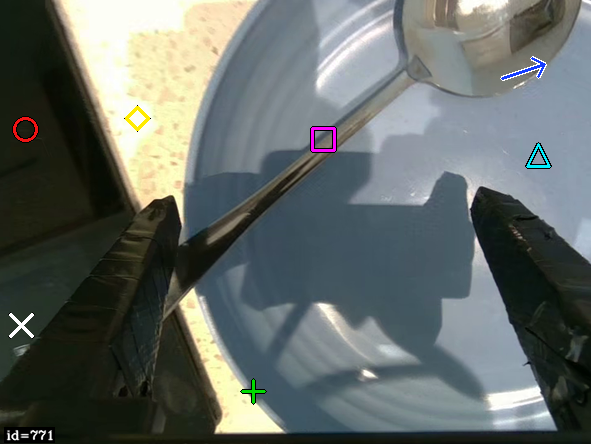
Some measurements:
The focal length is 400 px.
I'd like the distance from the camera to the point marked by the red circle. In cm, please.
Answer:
approx. 15.3 centimeters
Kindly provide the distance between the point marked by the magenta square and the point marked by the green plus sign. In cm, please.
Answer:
approx. 9.1 centimeters
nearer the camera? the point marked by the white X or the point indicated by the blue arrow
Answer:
the point indicated by the blue arrow
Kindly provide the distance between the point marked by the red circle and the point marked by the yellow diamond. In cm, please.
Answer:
approx. 4.5 centimeters
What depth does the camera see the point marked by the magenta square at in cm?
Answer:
approx. 14.1 centimeters
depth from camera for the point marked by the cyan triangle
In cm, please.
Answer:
approx. 14.0 centimeters
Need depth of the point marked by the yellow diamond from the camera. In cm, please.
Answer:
approx. 15.4 centimeters
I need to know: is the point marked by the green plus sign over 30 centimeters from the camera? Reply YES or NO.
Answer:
NO
